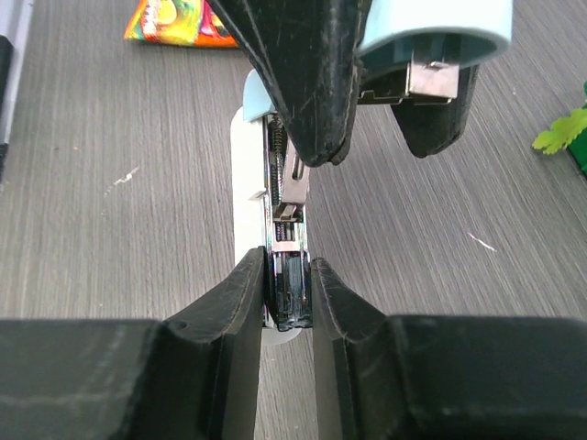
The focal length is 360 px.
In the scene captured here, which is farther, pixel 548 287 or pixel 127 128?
pixel 127 128

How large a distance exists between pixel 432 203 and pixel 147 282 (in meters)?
0.231

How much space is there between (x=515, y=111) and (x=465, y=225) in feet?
0.475

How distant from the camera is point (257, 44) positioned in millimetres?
89

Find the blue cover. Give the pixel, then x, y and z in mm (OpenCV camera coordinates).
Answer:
(431,23), at (24, -35, 64)

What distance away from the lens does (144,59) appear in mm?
355

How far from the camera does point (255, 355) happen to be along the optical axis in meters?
0.098

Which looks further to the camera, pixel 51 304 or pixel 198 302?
pixel 51 304

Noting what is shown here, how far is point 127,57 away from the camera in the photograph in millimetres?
356

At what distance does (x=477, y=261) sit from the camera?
0.275 meters

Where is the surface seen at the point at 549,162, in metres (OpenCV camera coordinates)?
(0.229, -0.051, 0.319)

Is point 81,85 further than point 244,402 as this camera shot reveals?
Yes

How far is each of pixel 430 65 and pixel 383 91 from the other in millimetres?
20

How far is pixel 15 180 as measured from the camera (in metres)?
0.291

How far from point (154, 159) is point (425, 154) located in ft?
0.841

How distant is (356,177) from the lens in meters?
0.304

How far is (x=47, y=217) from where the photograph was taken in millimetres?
277

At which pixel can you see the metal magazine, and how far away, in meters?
[292, 284], 0.136 meters

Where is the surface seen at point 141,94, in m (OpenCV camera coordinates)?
(-0.144, -0.117, 0.335)
